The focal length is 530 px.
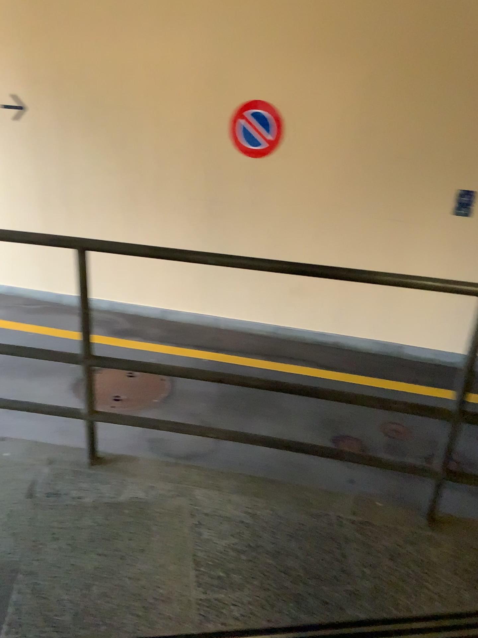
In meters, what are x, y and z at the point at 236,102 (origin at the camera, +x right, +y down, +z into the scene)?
(-0.01, -1.93, 4.86)

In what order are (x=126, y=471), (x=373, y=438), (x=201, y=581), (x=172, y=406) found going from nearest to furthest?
(x=201, y=581) < (x=126, y=471) < (x=373, y=438) < (x=172, y=406)

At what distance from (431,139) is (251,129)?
1579 mm

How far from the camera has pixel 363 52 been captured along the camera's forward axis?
14.4 feet

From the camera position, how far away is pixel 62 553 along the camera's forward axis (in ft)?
5.65

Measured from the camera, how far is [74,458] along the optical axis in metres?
2.15

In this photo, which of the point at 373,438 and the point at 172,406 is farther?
the point at 172,406

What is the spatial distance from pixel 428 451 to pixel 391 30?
3.33 metres

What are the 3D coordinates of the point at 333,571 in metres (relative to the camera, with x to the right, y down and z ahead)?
(0.31, 0.85, 1.73)

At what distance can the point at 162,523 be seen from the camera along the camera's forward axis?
73.5 inches

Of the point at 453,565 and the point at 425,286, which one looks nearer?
the point at 425,286

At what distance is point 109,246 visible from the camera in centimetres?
180

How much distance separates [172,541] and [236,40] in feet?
14.0

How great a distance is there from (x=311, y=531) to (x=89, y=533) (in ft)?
2.54

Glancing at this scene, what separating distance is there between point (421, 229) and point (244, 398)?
2.27m

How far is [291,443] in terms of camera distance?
186cm

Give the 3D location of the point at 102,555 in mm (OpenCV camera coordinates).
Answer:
(-444, 796, 1722)

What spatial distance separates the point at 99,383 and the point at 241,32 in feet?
10.8

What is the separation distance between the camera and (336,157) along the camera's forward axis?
188 inches

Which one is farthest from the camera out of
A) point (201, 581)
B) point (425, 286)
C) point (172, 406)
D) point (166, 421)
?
point (172, 406)

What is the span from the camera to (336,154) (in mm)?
4758

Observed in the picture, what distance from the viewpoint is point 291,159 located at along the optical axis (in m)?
4.90

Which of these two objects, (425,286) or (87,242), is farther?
(87,242)
